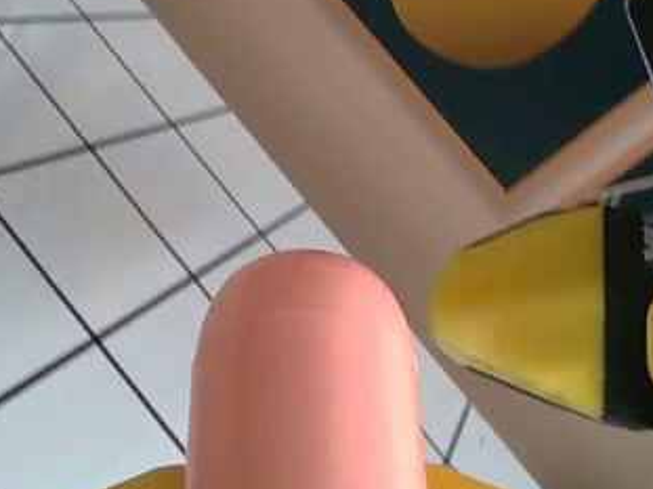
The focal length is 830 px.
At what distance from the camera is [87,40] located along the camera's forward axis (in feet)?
1.842

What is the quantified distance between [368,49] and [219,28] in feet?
0.457

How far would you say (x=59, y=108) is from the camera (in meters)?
0.492

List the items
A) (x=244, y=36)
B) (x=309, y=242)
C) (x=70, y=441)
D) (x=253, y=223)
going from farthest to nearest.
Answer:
(x=244, y=36)
(x=309, y=242)
(x=253, y=223)
(x=70, y=441)

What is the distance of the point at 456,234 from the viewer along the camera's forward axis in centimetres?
71.0

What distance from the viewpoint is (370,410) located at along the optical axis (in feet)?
0.232

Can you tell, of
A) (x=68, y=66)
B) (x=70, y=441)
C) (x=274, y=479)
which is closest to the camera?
(x=274, y=479)

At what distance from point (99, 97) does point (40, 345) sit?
0.214 meters

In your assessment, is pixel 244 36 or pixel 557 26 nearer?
pixel 557 26

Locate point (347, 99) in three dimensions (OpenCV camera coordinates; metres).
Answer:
(0.018, -0.125, 0.710)

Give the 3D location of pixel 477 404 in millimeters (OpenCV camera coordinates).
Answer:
(132, 139, 740)

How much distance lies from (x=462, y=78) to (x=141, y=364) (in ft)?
1.264

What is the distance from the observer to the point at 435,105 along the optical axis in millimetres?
689

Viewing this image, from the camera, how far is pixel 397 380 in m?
0.076

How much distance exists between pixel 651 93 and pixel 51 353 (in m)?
0.482

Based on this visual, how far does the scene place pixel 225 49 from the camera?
2.408ft

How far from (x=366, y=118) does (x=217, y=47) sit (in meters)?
0.151

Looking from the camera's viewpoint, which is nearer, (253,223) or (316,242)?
(253,223)

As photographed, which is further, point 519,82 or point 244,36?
point 244,36

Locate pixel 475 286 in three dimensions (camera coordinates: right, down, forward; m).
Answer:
(0.038, 0.011, 0.216)

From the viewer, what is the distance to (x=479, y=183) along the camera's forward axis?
2.276 feet

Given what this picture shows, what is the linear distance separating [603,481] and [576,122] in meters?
0.306

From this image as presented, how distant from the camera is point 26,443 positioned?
0.334m
